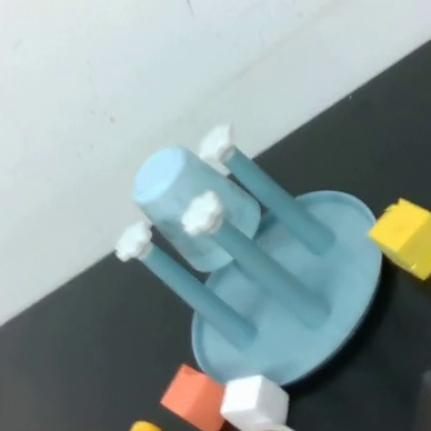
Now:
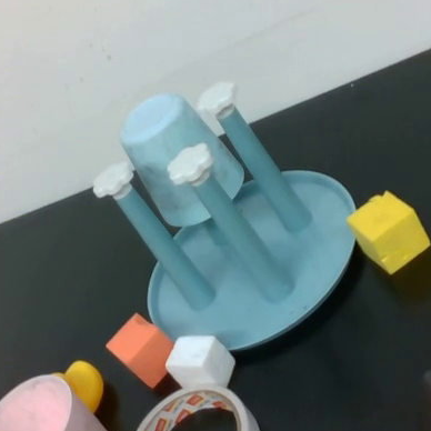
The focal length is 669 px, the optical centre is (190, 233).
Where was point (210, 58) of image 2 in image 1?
[207, 100]
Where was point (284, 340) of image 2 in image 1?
[333, 365]
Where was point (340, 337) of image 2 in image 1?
[386, 352]
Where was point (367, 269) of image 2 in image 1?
[400, 276]
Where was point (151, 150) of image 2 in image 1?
[164, 204]
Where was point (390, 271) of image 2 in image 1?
[422, 277]
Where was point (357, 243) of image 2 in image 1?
[384, 255]
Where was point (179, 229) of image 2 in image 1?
[208, 274]
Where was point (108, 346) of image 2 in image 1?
[162, 402]
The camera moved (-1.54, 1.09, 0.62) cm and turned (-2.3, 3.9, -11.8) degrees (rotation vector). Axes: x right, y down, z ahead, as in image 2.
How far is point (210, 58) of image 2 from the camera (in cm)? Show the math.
Same point in image 1: (207, 100)
Lens distortion: small
Corrected for the turn = (207, 100) rotated by (2.3, -3.9, 11.8) degrees = (192, 74)
Shift in x = 192 - 210 = -18 px
Pixels from centre = 192 - 190 = 2 px
Depth = (focal length * move right - pixels from centre * move ahead) / shift = (669 * (-1.54) - 2 * 0.62) / (-18) = (-1030.26 - 1.24) / (-18) = -1031.5 / (-18) = 57.3 cm
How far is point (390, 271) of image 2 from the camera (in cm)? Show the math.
Same point in image 1: (422, 277)
Lens distortion: small
Corrected for the turn = (422, 277) rotated by (2.3, -3.9, 11.8) degrees = (361, 290)
Shift in x = 361 - 390 = -29 px
Pixels from centre = 361 - 190 = 171 px
Depth = (focal length * move right - pixels from centre * move ahead) / shift = (669 * (-1.54) - 171 * 0.62) / (-29) = (-1030.26 - 106.02) / (-29) = -1136.28 / (-29) = 39.2 cm
